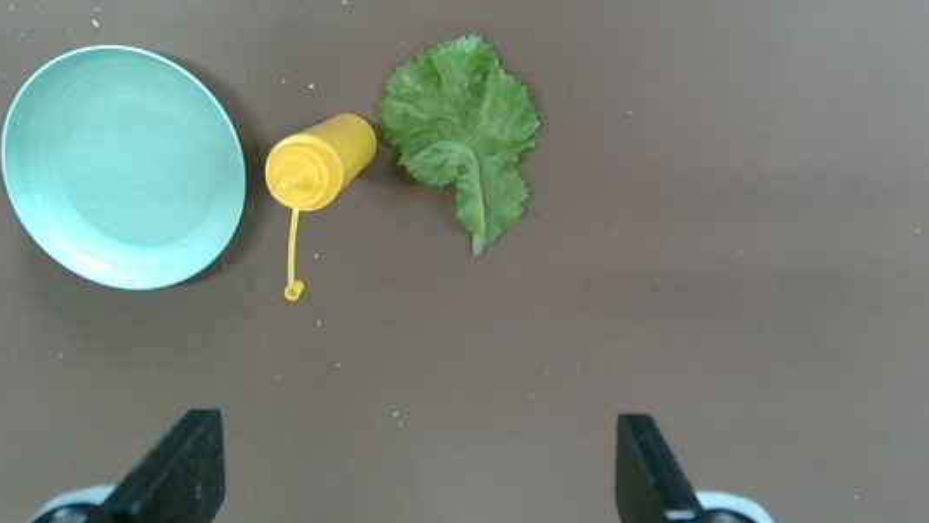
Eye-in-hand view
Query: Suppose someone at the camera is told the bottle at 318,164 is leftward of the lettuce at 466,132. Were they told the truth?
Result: yes
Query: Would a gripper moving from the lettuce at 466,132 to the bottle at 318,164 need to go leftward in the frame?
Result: yes
